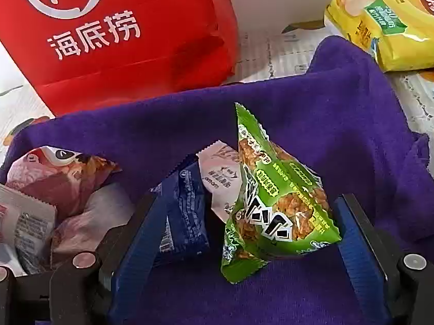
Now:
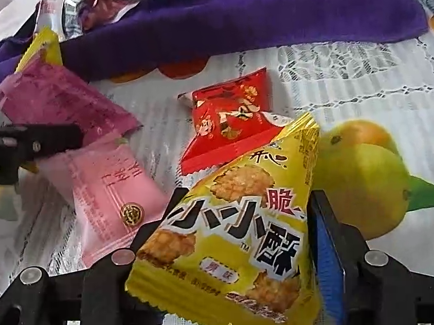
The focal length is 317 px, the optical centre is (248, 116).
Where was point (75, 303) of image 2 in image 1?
on the gripper
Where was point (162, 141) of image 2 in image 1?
out of view
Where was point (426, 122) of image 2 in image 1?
out of view
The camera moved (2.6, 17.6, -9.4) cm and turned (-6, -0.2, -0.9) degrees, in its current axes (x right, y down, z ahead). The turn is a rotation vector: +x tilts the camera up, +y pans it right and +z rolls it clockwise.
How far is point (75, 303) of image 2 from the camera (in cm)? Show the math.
In image 1: it moves with the camera, so can't triangulate
Depth: about 6.2 cm
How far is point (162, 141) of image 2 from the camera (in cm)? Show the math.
In image 1: out of view, so can't triangulate
Depth: about 17.5 cm
